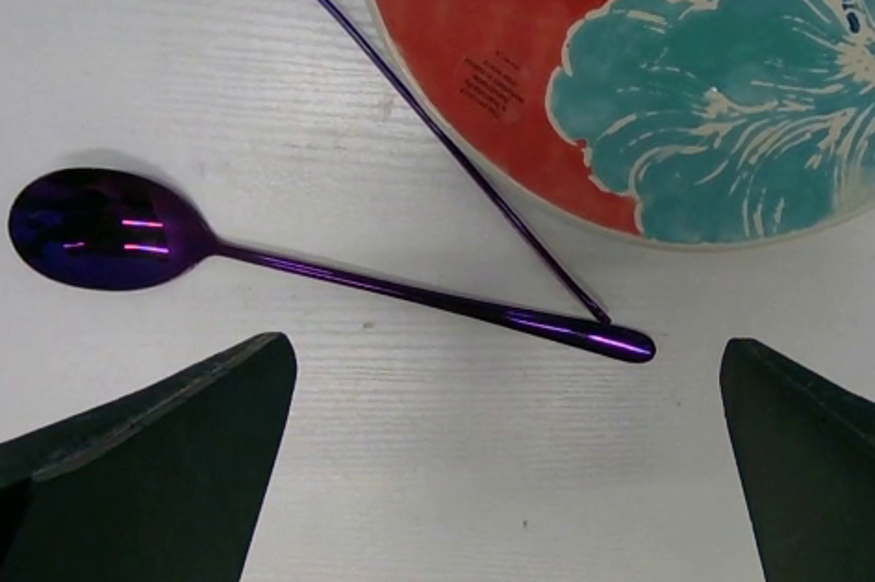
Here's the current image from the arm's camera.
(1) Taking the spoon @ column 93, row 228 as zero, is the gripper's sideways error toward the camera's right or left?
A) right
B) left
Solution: A
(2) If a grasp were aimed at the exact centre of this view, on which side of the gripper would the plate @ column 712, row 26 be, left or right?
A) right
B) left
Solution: A
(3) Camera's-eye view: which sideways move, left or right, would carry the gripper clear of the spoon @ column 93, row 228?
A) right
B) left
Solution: A
